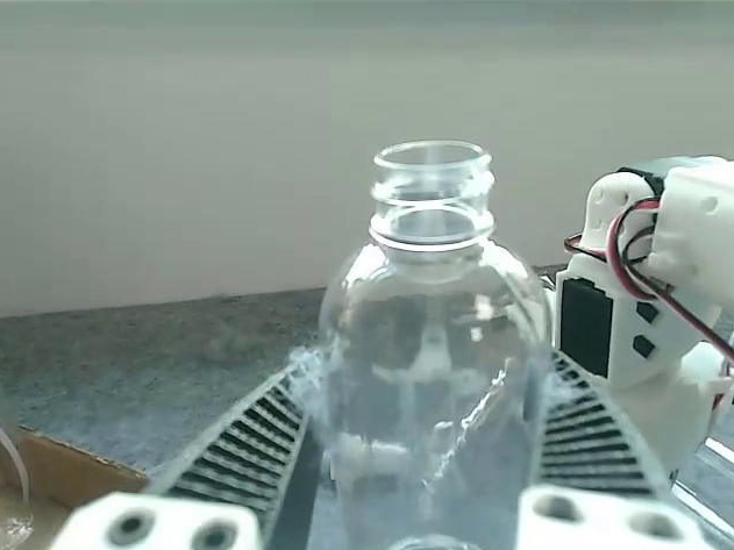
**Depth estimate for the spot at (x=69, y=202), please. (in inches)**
Approx. 16.1 in

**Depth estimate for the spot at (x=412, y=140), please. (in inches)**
Approx. 17.3 in

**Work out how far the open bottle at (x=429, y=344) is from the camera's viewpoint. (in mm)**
Approx. 104 mm

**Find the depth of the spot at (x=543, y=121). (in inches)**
Approx. 18.0 in

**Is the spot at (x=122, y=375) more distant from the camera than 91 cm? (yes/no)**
No

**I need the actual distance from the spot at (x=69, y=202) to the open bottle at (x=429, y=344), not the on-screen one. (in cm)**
Approx. 39.5 cm

